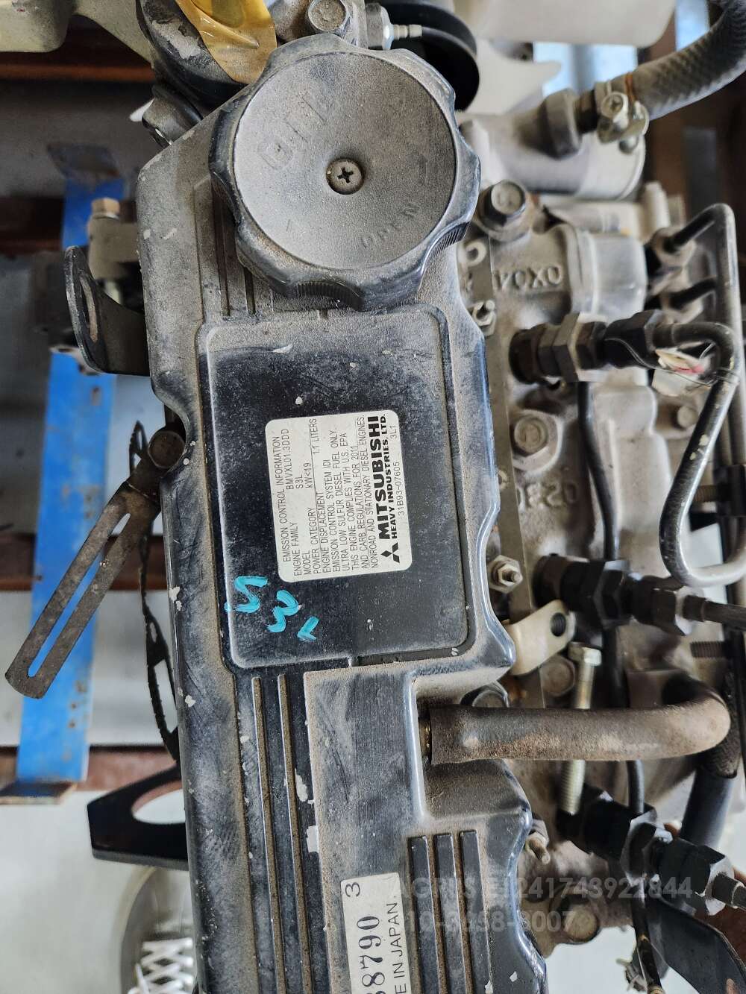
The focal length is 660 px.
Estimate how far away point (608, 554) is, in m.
0.245
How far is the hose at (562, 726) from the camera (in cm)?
22.5
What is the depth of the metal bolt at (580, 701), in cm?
23.8
